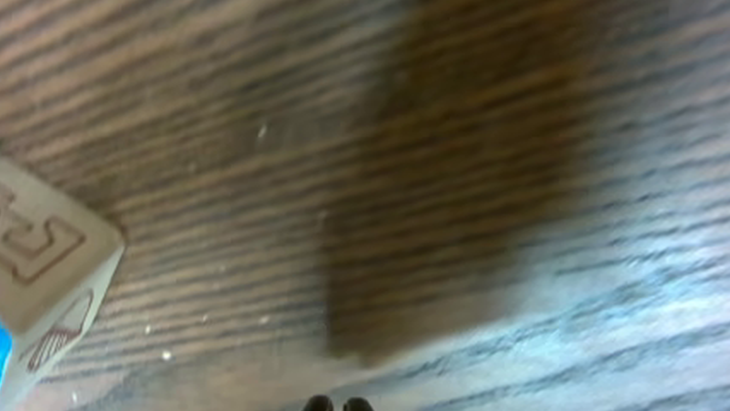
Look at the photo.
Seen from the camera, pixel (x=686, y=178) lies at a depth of 3.1 inches.
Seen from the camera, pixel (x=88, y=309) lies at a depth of 4.1 inches.
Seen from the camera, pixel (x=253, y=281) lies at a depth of 4.0 inches.
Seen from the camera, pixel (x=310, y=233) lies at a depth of 3.8 inches.
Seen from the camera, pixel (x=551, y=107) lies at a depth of 3.1 inches.
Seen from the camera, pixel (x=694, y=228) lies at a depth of 3.3 inches.
